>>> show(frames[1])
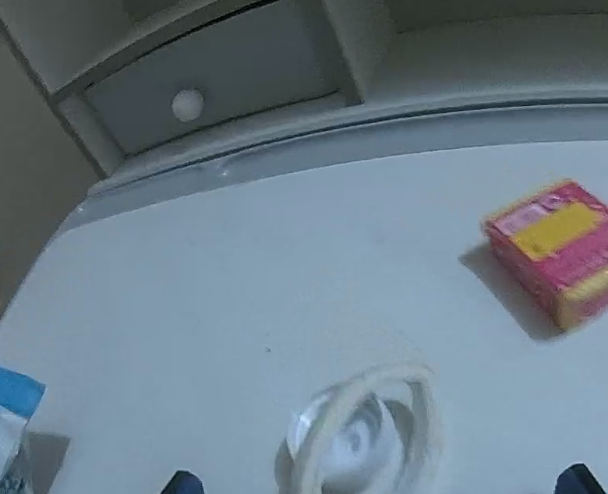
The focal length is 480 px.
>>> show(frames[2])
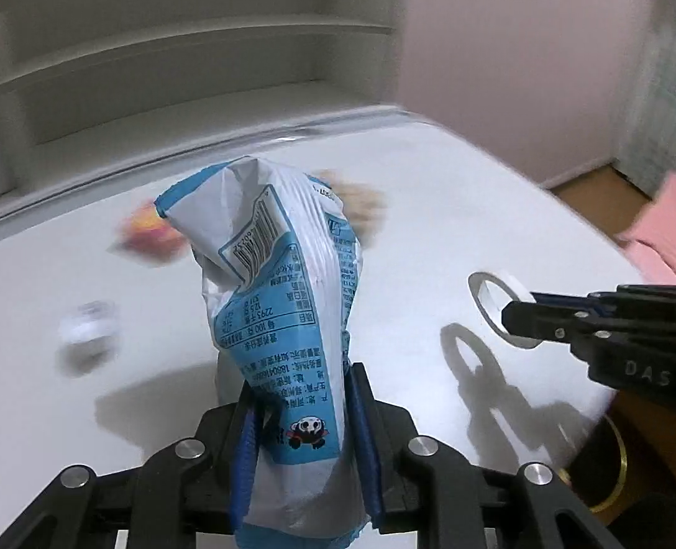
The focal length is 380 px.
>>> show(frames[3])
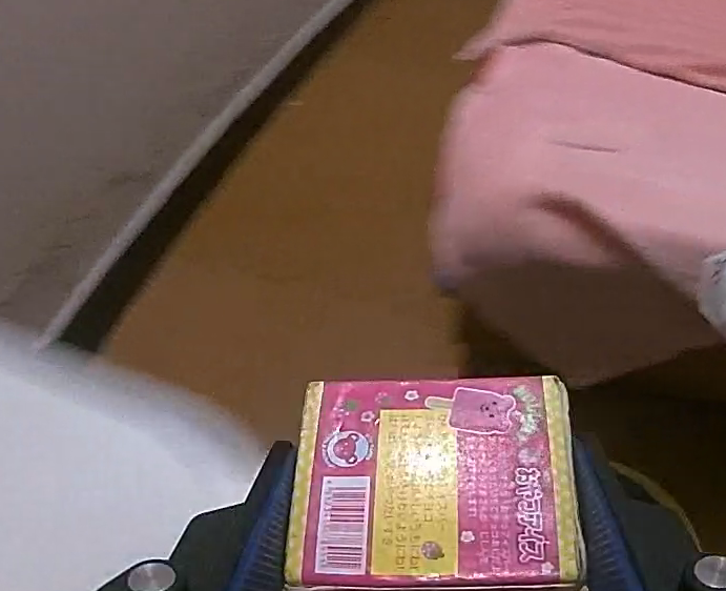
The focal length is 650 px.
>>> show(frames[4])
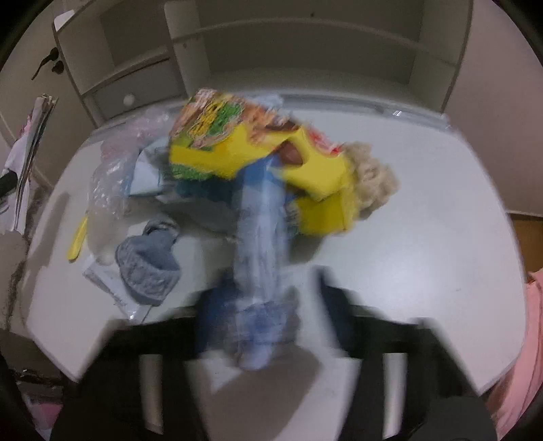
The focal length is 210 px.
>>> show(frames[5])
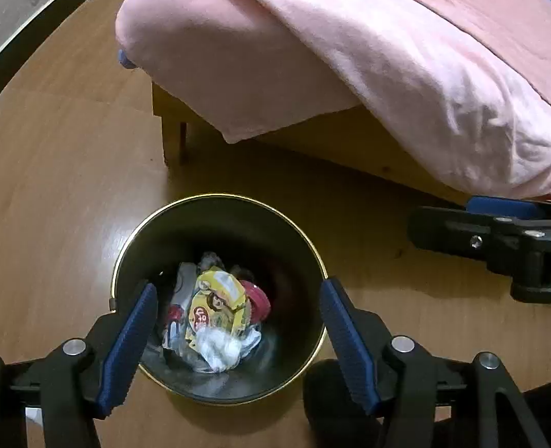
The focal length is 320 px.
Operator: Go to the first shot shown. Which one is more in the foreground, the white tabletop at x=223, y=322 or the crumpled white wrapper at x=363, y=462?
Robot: crumpled white wrapper
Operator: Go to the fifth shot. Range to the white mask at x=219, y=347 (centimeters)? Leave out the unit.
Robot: 44.9
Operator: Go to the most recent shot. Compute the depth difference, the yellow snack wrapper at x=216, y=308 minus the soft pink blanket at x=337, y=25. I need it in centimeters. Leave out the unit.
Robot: 21.1
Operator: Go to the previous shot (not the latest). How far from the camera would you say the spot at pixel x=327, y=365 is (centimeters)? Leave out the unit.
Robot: 11.4
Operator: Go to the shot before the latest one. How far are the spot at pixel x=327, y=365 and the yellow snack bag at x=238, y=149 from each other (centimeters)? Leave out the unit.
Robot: 15.2
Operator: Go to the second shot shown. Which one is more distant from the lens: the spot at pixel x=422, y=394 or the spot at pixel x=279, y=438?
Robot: spot at pixel x=422, y=394
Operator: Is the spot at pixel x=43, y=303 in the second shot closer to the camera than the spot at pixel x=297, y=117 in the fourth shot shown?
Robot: Yes.
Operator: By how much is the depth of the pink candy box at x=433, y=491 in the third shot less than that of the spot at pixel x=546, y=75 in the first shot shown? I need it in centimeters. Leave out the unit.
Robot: 15.0
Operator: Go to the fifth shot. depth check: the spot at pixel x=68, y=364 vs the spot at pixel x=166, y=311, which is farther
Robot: spot at pixel x=166, y=311
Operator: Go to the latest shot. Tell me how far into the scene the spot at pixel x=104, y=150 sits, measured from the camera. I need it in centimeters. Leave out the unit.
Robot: 59.0
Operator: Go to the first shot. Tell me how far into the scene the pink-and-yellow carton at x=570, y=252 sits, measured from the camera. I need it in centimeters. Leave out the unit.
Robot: 13.5
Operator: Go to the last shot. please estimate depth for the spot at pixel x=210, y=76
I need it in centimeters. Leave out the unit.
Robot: 29.7
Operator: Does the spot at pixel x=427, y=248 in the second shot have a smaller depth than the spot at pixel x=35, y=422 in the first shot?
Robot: No.
